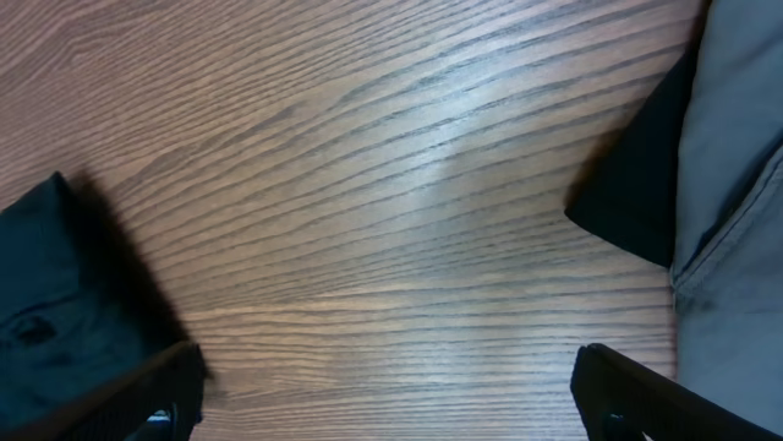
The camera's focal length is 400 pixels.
**Question:** Locate a grey garment and estimate the distance from the camera (inches). Not visible? Then just say 'None'.
**Answer:** (734, 184), 6.1 in

